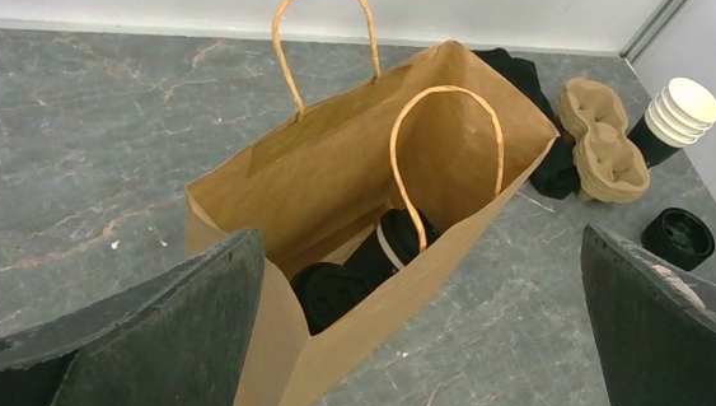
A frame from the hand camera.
Need depth of pixel 240,92 from the camera.
About 769mm
i need the depth for pixel 23,301
About 575mm
Say the depth of pixel 536,288.
About 712mm
Is pixel 221,274 more distant from the camera than 60mm?
Yep
I need the actual distance from pixel 623,29 to pixel 240,92, not the on-screen one.
About 751mm
How far does pixel 289,12 lie from the point of view of this shot?
About 832mm
Report the point-to-point distance between pixel 679,183 and pixel 23,301.
About 935mm
